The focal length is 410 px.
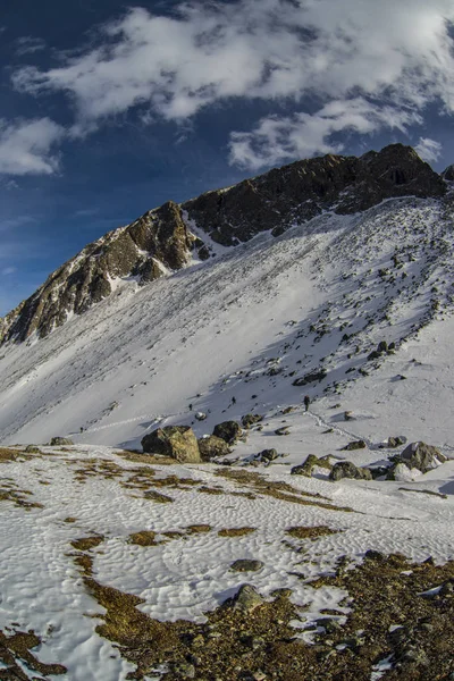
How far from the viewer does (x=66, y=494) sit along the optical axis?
16.1 m

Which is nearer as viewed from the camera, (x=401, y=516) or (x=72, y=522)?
(x=72, y=522)

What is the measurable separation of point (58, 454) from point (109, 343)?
141ft

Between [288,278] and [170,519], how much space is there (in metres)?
52.0

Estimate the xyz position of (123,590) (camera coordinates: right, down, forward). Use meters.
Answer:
(-2.25, 5.41, 8.84)

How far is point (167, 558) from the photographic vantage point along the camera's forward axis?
10.7 m

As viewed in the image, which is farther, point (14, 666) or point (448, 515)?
point (448, 515)

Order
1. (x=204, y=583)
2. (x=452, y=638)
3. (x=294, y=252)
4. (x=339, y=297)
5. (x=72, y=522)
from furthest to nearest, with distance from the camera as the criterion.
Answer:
(x=294, y=252)
(x=339, y=297)
(x=72, y=522)
(x=204, y=583)
(x=452, y=638)

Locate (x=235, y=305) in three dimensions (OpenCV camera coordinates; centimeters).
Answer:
(123, -502, 5925)

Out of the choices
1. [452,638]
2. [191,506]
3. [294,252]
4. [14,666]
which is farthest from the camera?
[294,252]

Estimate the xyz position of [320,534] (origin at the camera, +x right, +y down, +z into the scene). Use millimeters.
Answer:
(3019, 6239, 13172)

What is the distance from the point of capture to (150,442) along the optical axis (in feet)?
95.9

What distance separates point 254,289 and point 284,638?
56391 mm

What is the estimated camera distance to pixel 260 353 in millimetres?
46375

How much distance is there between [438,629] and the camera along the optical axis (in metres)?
7.39

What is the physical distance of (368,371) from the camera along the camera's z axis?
1403 inches

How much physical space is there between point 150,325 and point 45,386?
18068 mm

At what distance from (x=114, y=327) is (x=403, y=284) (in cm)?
4841

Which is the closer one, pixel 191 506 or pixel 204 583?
pixel 204 583

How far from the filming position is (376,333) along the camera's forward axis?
41.1 meters

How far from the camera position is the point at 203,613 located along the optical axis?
27.0ft

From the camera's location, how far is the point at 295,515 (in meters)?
15.3

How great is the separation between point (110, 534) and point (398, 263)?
5200 centimetres
